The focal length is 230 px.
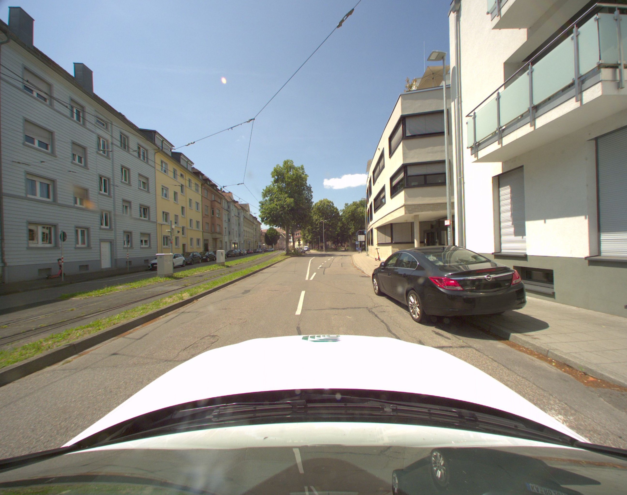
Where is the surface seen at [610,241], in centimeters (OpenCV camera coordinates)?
(572, -9, 458)

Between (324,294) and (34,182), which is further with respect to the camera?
(34,182)

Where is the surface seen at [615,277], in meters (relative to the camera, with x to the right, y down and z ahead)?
(5.55, 0.58, 4.38)

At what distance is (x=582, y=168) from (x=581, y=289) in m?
2.50

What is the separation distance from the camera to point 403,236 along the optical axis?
66.5 ft

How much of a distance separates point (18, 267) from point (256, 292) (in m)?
15.4

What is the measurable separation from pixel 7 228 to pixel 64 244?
3287mm

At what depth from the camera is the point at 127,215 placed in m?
22.6

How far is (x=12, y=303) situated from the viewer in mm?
8027

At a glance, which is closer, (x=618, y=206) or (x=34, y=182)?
(x=618, y=206)

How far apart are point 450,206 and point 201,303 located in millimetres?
9312

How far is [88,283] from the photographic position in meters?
13.3

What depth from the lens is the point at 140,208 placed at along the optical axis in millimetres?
24903

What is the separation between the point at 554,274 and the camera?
546cm

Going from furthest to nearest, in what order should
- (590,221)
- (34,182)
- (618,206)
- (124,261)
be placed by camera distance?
(124,261) > (34,182) > (590,221) > (618,206)

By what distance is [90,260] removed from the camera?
18.0m

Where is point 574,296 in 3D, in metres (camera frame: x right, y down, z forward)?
(5.54, 1.08, 5.07)

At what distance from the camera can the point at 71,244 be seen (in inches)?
649

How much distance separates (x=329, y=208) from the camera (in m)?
78.4

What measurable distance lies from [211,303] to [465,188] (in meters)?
9.45

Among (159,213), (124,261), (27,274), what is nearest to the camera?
(27,274)

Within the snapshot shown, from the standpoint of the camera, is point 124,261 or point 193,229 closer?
point 124,261

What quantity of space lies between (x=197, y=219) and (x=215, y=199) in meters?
11.3
